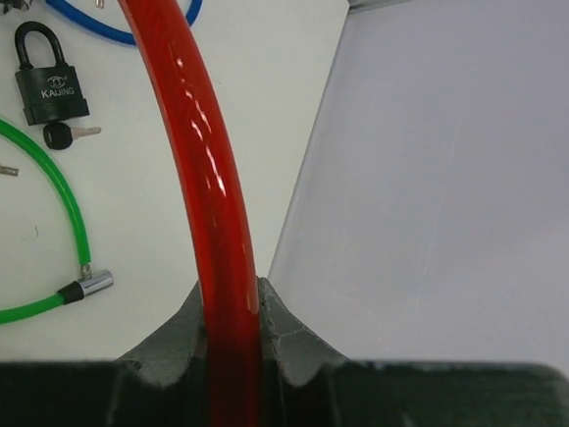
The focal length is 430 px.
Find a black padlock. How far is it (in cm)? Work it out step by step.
Location: (50, 87)
Opposite edges: (16, 78), (68, 65)
Size in the image = √((68 - 16)² + (78 - 65)²) = 54 px
Actual size ≈ 4.7 cm
Distance from the camera = focal length × actual size / size in the image = 430 × 4.7 / 54 = 37.4 cm
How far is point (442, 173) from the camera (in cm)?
63.2
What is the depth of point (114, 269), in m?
0.490
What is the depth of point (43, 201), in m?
0.418
